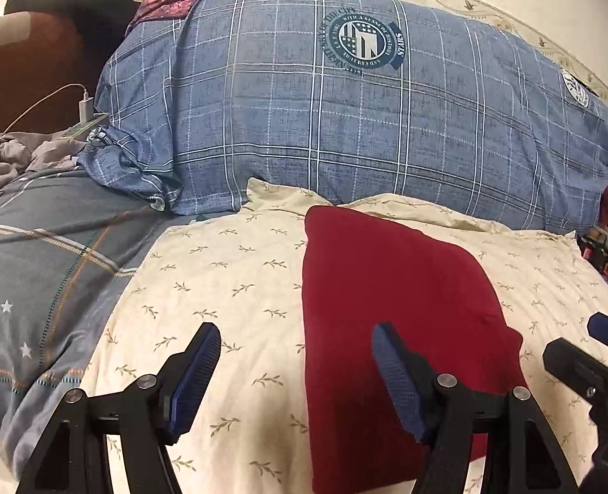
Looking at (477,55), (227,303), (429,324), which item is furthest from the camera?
(477,55)

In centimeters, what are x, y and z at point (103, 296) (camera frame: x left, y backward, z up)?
(26.5, -29.2, -6.4)

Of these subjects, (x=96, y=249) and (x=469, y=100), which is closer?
(x=96, y=249)

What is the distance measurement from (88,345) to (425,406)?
12.84 inches

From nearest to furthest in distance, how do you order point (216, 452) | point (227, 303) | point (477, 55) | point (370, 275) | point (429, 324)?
point (216, 452), point (429, 324), point (370, 275), point (227, 303), point (477, 55)

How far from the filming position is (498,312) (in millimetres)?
205

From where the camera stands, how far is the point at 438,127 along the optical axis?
41.7 centimetres

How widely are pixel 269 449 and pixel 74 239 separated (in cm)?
35.3

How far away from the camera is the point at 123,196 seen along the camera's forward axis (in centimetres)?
38.8

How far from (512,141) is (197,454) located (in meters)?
0.658

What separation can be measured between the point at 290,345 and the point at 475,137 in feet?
1.568

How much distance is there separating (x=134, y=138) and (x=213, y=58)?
0.688ft

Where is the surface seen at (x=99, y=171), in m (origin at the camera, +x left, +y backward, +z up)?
(0.336, -0.354, 0.129)

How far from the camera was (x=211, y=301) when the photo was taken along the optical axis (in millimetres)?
282

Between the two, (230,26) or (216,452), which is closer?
(216,452)

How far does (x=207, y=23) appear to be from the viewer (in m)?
0.378

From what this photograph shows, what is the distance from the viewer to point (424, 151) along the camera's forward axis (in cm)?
43.0

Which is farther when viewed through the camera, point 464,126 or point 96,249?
point 464,126

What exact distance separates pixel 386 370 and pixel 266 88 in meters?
0.463

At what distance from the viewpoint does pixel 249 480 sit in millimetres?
143

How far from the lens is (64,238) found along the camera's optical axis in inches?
10.60

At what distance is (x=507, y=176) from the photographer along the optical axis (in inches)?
16.52

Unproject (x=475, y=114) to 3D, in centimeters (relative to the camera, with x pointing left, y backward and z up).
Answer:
(-32.1, -40.1, 24.9)
